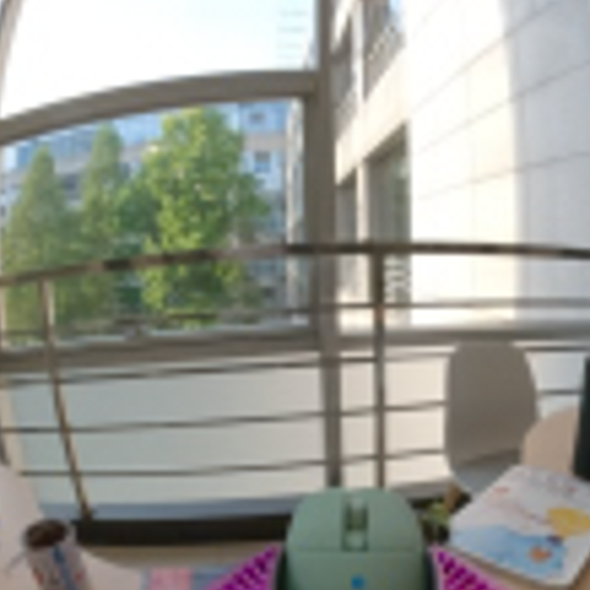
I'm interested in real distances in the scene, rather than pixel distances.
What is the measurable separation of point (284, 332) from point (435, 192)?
103.8cm

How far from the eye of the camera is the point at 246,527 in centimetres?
173.3

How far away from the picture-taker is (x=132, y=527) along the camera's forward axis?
5.667 feet

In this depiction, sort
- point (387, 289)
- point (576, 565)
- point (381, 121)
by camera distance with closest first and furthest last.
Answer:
point (576, 565), point (387, 289), point (381, 121)

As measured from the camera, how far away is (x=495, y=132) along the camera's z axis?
261.8 cm

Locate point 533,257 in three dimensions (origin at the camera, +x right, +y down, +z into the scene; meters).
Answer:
(0.954, -0.184, 1.756)

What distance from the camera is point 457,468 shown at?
1308mm

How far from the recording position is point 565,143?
2.32 m

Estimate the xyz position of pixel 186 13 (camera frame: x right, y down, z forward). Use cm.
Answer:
(-49.1, -122.1, 171.4)

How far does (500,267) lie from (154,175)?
1.46 meters

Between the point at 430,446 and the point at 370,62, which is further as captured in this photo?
the point at 370,62

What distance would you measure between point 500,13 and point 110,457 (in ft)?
11.54

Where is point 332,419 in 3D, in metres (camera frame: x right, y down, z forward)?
(0.147, 0.492, 1.838)

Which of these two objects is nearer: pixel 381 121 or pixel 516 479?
pixel 516 479

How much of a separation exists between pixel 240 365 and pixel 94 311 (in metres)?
0.64

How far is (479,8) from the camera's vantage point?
8.629ft

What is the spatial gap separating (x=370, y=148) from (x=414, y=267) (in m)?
0.60

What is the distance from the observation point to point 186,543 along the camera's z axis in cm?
173.4

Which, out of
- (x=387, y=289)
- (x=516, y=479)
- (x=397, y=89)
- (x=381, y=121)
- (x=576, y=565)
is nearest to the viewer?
(x=576, y=565)

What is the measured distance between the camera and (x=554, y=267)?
1.91m

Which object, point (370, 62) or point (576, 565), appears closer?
point (576, 565)

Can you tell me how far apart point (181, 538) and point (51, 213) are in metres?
1.45

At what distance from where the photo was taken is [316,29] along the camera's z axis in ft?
5.56
